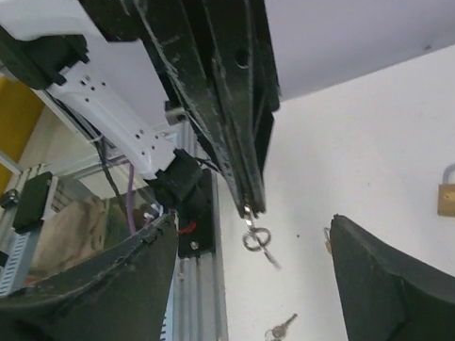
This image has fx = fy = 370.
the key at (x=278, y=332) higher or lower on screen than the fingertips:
Lower.
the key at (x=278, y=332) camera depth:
512 mm.
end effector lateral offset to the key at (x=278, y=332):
Right 30 mm.
